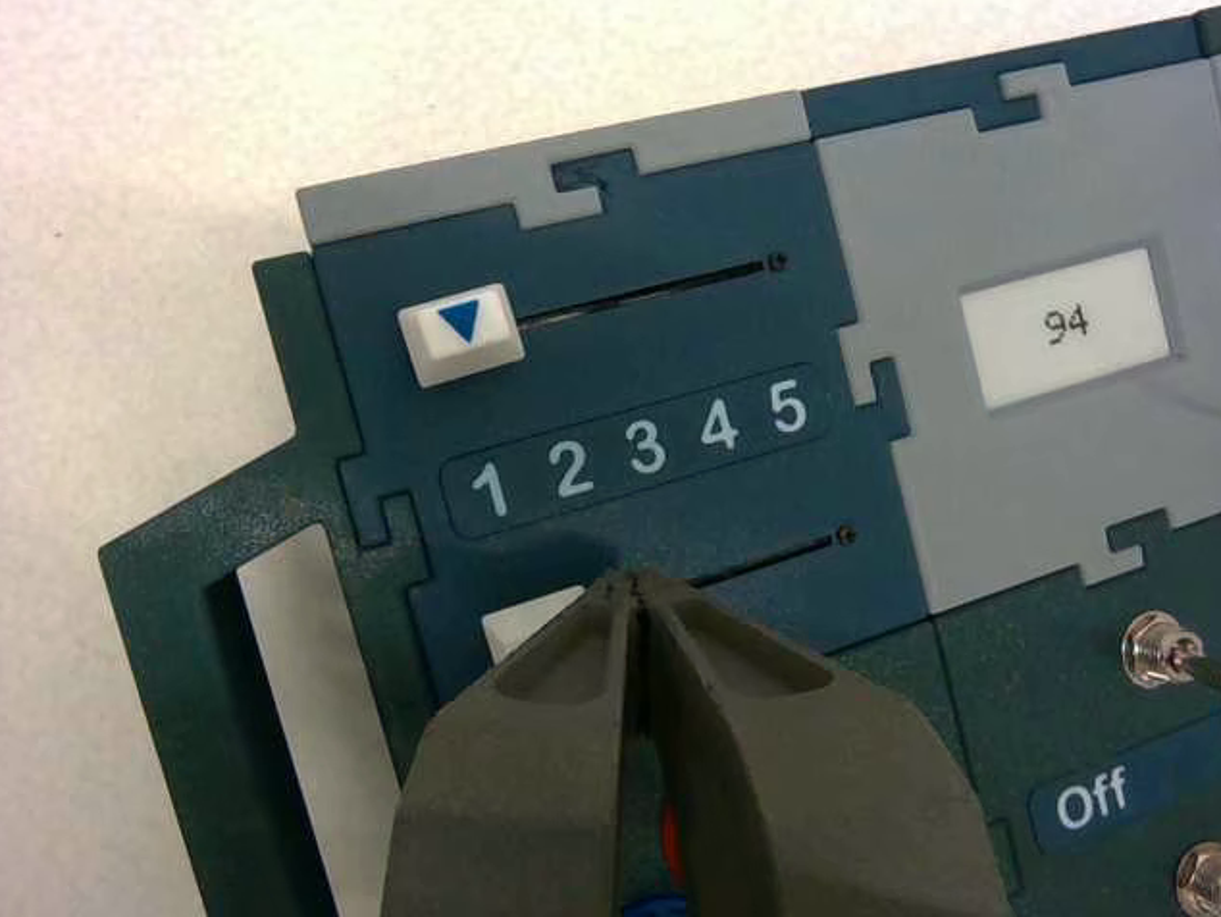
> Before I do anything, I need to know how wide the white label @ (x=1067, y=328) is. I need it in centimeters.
2.5 cm
